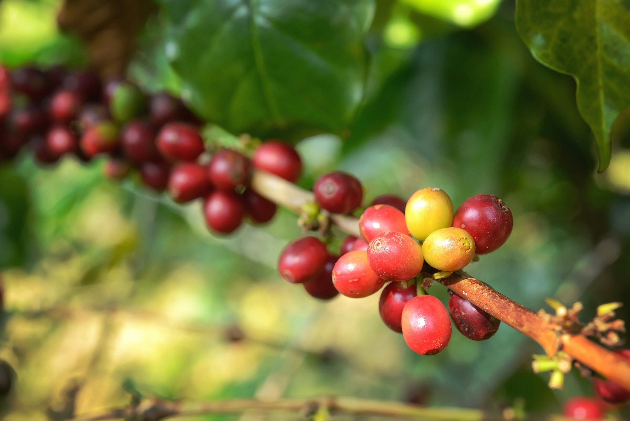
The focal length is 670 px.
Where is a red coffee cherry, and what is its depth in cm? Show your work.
Location: (485, 221)
Opposite edges: (466, 199), (503, 243)
Size in the image = sqrt((503 - 466)^2 + (243 - 199)^2) = 57 px
Actual size ≈ 1.4 cm
Depth = focal length * actual size / size in the image = 670 * 1.4 / 57 = 16.5 cm
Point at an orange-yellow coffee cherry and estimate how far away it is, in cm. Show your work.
Location: (448, 249)
Opposite edges: (422, 252), (474, 246)
Size in the image = sqrt((474 - 422)^2 + (252 - 246)^2) = 52 px
Actual size ≈ 1.2 cm
Depth = focal length * actual size / size in the image = 670 * 1.2 / 52 = 15.5 cm
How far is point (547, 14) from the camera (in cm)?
18.5
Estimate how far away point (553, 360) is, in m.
0.14
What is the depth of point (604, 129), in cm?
18.2
